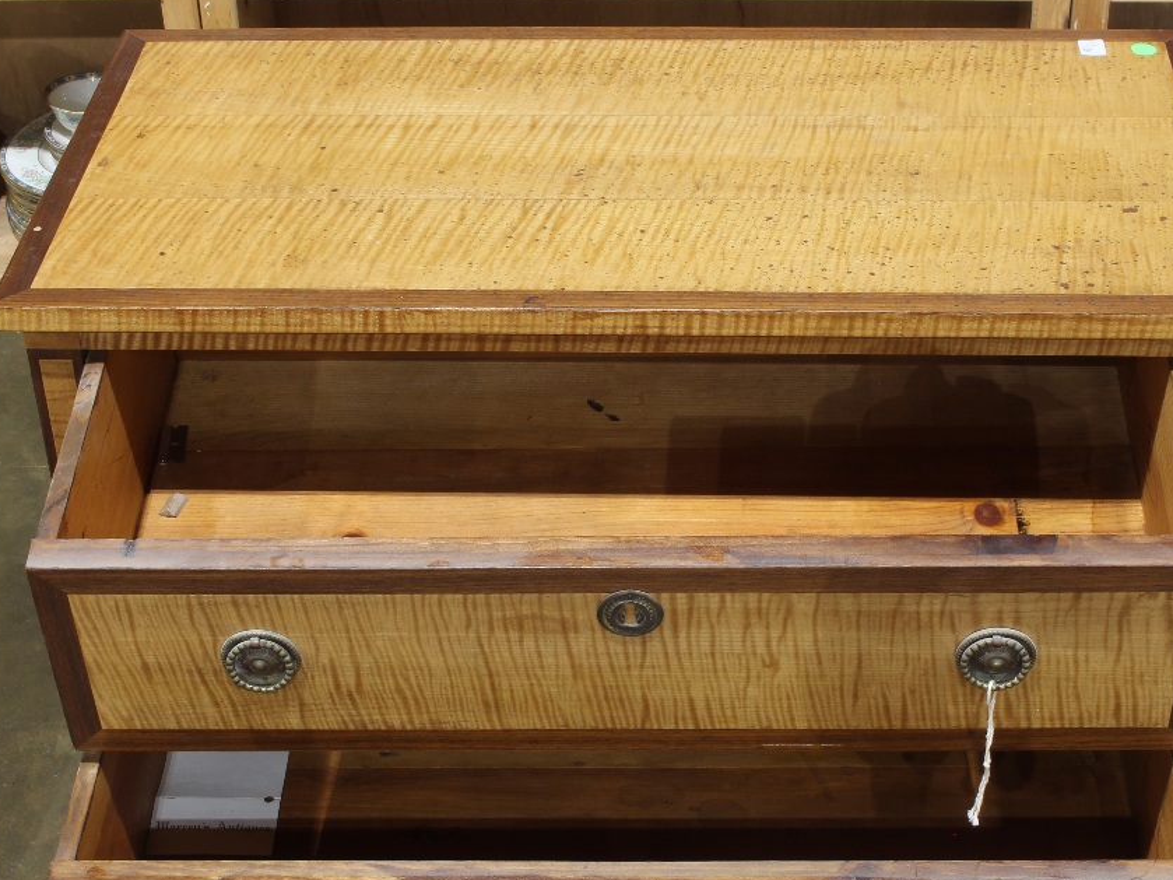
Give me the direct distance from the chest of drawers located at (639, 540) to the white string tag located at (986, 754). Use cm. 33 centimeters
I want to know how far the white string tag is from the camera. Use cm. 220 centimeters
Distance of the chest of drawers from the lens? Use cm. 211 centimeters
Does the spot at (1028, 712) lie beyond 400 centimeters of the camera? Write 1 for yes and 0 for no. 0
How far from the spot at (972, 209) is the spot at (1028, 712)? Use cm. 40 centimeters
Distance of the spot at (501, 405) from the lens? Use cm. 250 centimeters
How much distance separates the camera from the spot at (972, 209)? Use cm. 227 centimeters
